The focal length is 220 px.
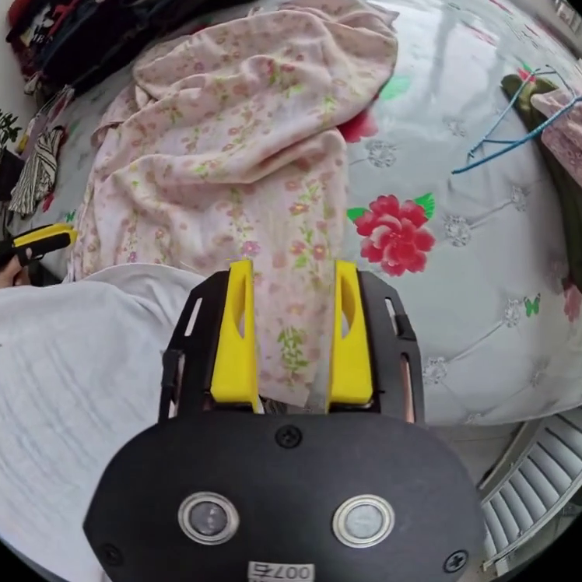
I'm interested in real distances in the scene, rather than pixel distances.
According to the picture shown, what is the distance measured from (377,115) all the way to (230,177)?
0.597 feet

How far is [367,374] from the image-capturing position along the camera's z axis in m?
0.067

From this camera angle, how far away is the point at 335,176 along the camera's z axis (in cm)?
18.7

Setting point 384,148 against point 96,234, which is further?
point 96,234

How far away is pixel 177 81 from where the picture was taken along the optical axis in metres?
0.215

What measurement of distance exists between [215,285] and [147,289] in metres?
0.202

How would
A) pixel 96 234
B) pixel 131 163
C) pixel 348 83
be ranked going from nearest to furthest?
pixel 348 83 → pixel 131 163 → pixel 96 234

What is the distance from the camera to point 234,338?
7.7 centimetres

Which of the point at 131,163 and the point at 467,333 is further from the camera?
the point at 131,163

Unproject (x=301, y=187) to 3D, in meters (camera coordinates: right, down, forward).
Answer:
(0.011, -0.100, 0.197)

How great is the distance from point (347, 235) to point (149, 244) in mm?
239

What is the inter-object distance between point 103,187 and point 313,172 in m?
0.328

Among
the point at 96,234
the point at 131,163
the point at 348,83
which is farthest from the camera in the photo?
the point at 96,234

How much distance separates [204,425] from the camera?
0.048 m

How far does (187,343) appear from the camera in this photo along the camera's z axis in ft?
0.244

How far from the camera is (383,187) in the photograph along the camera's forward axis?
7.48 inches

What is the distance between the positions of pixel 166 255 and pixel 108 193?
165mm

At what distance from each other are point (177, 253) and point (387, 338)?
22.6 cm

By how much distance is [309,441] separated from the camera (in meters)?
0.047

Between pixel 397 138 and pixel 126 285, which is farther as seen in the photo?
pixel 126 285

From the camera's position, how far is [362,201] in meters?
0.195

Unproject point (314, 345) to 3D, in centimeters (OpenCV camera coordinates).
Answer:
(2.3, 5.2, 20.6)

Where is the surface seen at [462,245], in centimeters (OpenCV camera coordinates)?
(17.5, -4.1, 18.0)
